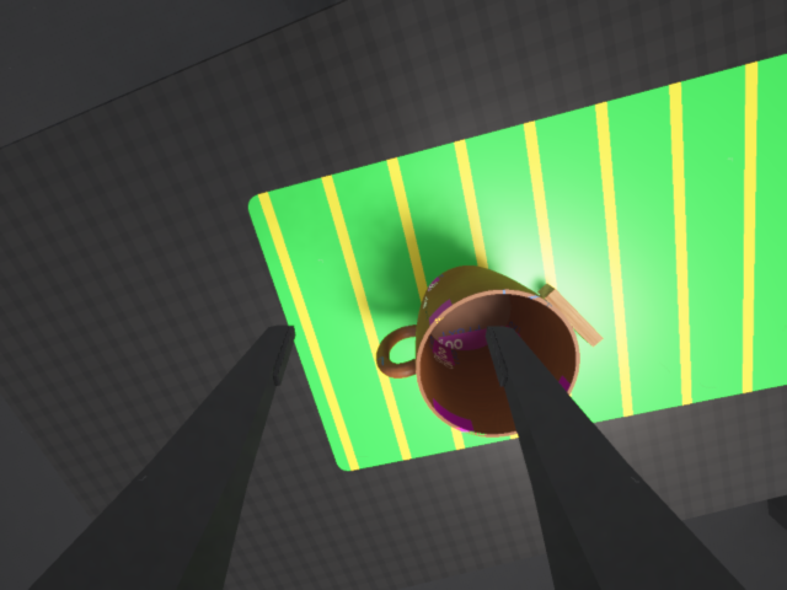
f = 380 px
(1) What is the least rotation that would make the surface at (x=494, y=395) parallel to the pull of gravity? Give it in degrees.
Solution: 4
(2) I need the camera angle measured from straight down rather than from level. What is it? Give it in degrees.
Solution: 17
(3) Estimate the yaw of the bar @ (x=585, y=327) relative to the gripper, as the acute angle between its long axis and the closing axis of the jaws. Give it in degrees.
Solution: 43
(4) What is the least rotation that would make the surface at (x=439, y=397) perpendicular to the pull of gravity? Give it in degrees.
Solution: 88
